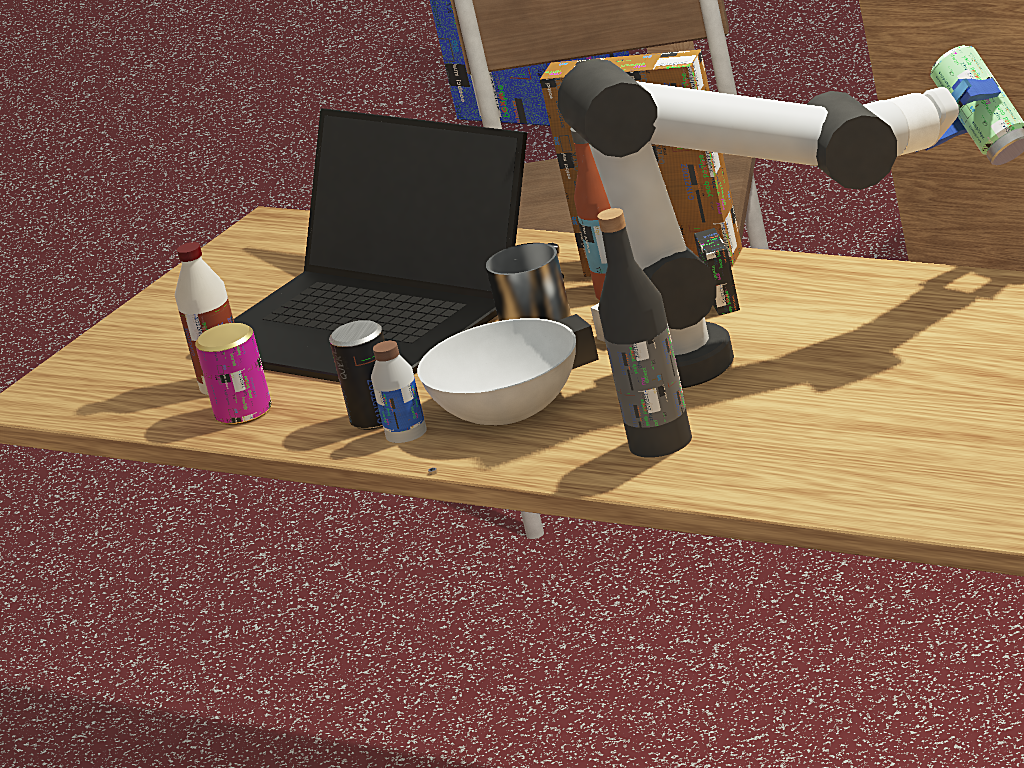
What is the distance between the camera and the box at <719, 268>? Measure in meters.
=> About 5.69 metres
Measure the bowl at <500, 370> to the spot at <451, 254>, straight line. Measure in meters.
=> About 0.31 metres
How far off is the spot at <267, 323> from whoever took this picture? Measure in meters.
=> About 5.96 metres
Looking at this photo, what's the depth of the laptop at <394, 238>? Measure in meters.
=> About 5.98 metres
